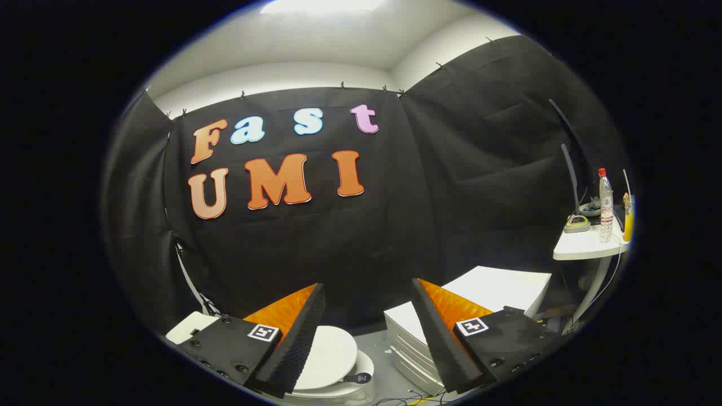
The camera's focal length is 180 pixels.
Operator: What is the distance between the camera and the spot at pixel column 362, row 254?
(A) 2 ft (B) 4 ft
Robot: (B)
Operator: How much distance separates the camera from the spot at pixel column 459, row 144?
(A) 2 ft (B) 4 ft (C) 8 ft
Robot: (B)
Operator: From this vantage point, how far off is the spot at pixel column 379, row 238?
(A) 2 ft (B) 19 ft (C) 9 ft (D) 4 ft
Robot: (D)
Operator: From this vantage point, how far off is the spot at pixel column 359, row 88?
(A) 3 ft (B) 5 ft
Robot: (B)
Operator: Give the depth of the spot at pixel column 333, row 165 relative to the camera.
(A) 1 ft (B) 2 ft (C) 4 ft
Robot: (C)
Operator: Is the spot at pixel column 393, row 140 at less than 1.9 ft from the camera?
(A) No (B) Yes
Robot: (A)
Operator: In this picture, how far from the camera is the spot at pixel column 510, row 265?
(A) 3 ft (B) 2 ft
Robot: (A)
